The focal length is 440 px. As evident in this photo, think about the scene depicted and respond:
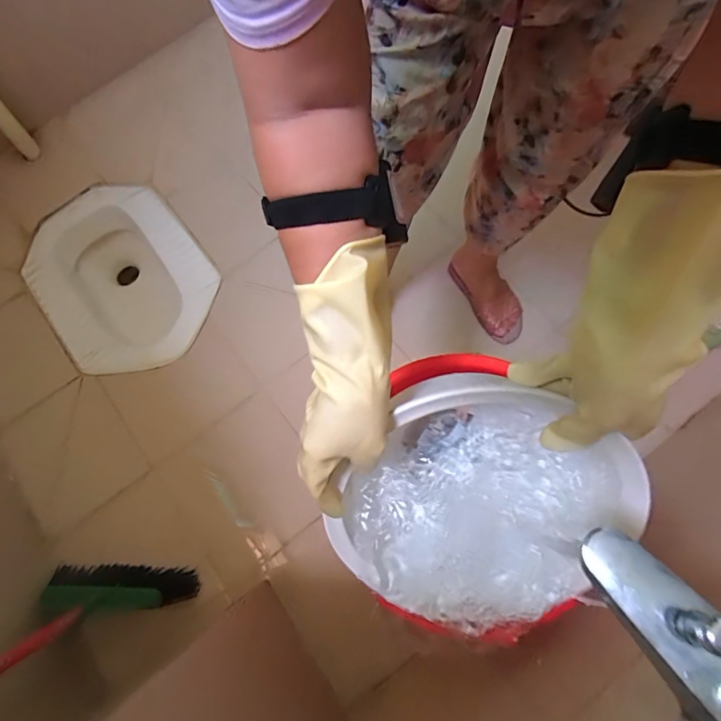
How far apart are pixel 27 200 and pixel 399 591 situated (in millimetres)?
1414

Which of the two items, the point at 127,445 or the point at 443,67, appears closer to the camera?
the point at 443,67

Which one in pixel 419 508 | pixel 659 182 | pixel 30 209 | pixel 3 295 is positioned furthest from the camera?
pixel 30 209

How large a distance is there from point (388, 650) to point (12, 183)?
1.543m

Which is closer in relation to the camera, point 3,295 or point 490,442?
point 490,442

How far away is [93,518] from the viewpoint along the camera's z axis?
2.733 feet

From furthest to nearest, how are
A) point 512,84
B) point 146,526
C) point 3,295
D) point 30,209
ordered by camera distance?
point 30,209 → point 3,295 → point 146,526 → point 512,84

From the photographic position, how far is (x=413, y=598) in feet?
1.585

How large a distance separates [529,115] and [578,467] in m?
0.456

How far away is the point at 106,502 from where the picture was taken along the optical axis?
2.802 ft

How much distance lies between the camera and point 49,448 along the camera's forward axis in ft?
2.919

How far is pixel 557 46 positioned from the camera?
0.537 metres

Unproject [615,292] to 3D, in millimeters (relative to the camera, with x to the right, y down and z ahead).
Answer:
(172, -45, 328)

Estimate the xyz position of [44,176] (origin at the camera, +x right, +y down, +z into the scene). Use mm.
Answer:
(-951, -547, 1228)

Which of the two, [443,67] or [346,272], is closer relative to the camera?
[346,272]

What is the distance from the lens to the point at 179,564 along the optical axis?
87.7 centimetres

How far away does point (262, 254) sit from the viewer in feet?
3.598

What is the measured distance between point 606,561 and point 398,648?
703 mm

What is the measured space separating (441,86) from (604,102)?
19.1 centimetres

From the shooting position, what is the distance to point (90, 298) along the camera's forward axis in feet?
3.826

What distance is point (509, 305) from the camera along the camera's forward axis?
100.7 centimetres

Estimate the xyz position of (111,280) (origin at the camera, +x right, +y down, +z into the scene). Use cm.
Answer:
(-75.3, -23.6, 124.1)

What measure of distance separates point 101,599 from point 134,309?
0.849 metres
